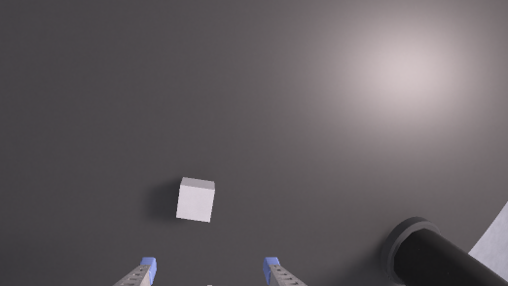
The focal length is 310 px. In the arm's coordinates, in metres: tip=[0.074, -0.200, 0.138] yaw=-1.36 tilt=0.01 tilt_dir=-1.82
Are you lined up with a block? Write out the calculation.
Block: at (196, 199)
Going straight down, the gripper lands at: (208, 206)
Gap right in the picture ~ -0.012 m
Gap up in the picture ~ 0.007 m
Picture right, in the arm's axes = (cos(yaw), sin(yaw)) = (cos(-1.36), sin(-1.36)) = (0.209, -0.978)
Picture up, in the arm's axes = (-sin(yaw), cos(yaw)) = (0.978, 0.209)
Move = gap right * picture right + gap up * picture up = -0.012 * (0.209, -0.978) + 0.007 * (0.978, 0.209) = (0.004, 0.013) m
Goal = tip + move = (0.074, -0.200) + (0.004, 0.013) = (0.078, -0.187) m
Distance to move = sqrt(0.004**2 + 0.013**2) = 0.014 m
Lined up (within 0.02 m)? 0.014 < 0.02, so yes
